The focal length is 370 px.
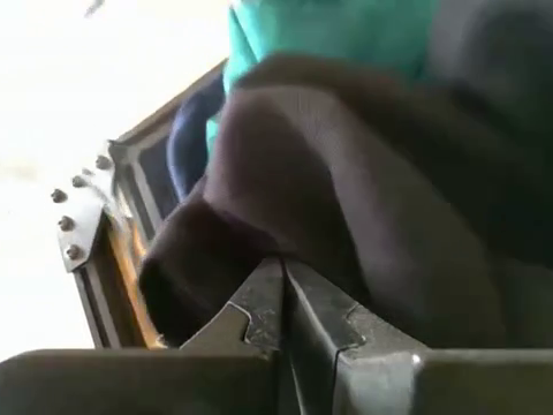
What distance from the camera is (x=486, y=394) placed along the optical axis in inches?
1.47

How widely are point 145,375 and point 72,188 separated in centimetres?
24.1

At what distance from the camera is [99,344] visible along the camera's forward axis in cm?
21.9

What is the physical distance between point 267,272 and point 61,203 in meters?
0.207

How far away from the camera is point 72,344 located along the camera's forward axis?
0.239 metres

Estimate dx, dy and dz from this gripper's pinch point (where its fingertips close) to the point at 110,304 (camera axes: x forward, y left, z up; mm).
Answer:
(113, 105, -40)

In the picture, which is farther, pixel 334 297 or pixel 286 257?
pixel 286 257

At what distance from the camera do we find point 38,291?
256 millimetres

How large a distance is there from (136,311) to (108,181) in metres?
0.084

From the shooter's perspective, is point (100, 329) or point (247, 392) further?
point (100, 329)

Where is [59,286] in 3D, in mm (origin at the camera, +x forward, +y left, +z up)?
(247, 151, -55)

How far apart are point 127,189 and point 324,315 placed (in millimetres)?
187

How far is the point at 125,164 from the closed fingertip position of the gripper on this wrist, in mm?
158

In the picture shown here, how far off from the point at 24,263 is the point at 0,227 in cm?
4.4

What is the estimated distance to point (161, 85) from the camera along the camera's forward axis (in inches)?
9.10

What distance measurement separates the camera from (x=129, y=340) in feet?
0.719

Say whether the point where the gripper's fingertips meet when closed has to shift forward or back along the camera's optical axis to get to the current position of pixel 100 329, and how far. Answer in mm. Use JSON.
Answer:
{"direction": "forward", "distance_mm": 113}

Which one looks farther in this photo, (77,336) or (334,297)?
(77,336)

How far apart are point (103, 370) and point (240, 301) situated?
43 millimetres

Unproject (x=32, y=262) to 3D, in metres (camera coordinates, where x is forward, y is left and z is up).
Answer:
(0.261, 0.179, -0.040)

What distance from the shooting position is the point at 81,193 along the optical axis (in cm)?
23.6

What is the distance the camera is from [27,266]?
264 millimetres

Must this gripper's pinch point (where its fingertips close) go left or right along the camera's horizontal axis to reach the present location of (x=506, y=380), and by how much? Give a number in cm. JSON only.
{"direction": "right", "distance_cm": 2.0}

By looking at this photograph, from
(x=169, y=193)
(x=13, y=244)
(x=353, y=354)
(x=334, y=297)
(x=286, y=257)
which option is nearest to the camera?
(x=353, y=354)

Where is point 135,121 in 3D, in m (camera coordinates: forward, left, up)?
(0.231, 0.090, 0.054)

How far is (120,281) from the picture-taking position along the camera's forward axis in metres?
0.230

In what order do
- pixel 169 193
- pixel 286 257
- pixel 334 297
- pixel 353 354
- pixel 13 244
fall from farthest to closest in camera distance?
pixel 13 244 → pixel 169 193 → pixel 286 257 → pixel 334 297 → pixel 353 354
